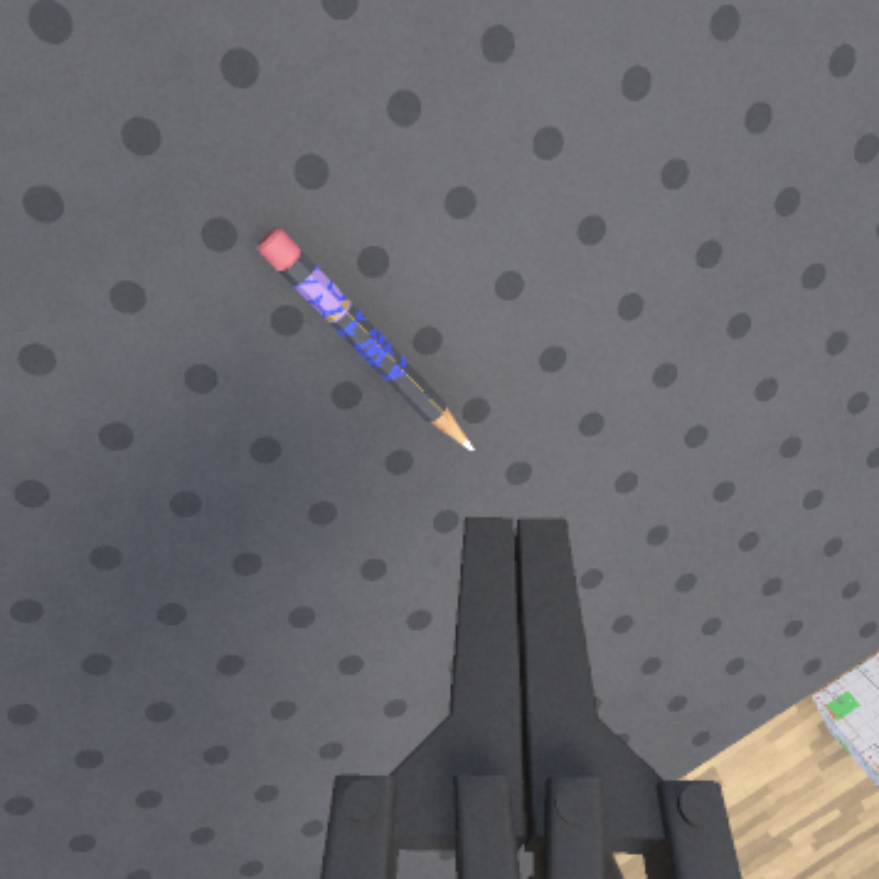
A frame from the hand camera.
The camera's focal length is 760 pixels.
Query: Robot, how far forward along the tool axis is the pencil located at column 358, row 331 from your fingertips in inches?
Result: Around 3.3in
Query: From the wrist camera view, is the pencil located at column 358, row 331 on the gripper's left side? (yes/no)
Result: Yes
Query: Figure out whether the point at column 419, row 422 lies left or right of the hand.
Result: Left
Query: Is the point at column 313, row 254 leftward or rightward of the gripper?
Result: Left
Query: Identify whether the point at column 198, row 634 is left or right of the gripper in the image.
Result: Left
